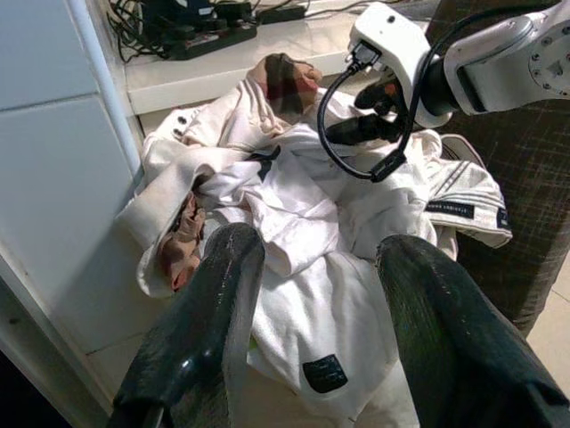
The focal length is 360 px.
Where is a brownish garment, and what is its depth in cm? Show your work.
Position in the image: (176, 256)
Edges: (166, 275), (204, 210)
Apparent span = √((204 - 166)² + (275 - 210)²) = 75 px
Real span ≈ 6.3 cm
Depth = focal length × real span / apparent span = 360 × 6.3 / 75 = 30.2 cm
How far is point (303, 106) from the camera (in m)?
0.416
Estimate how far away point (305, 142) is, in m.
0.390
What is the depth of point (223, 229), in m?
0.099
